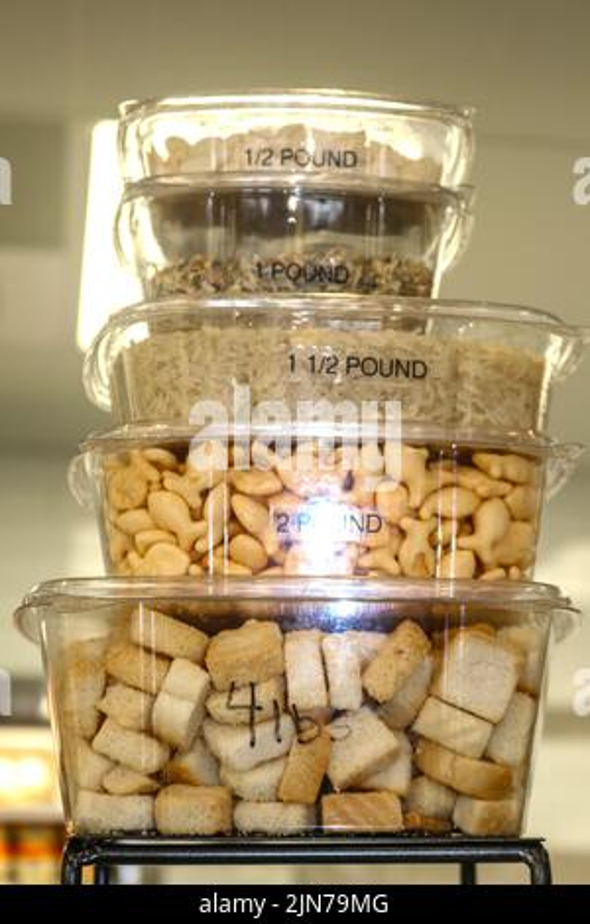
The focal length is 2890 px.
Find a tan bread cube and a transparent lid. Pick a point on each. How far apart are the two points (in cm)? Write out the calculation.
Tan bread cube: at (463, 771), depth ≈ 104.6 cm
Transparent lid: at (290, 594), depth ≈ 103.7 cm
Offset across the image ≈ 9.0 cm
Depth offset = 104.6 − 103.7 = 0.9 cm
Distance = √(offset across the image² + depth offset²) = √(9.0² + 0.9²) = 9.0 cm
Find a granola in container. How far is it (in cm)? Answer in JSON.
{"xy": [290, 236], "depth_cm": 109.6}
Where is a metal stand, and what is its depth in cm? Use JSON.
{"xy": [301, 852], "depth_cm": 102.9}
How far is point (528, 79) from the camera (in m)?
1.215
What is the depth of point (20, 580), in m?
1.176
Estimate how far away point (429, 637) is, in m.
1.048
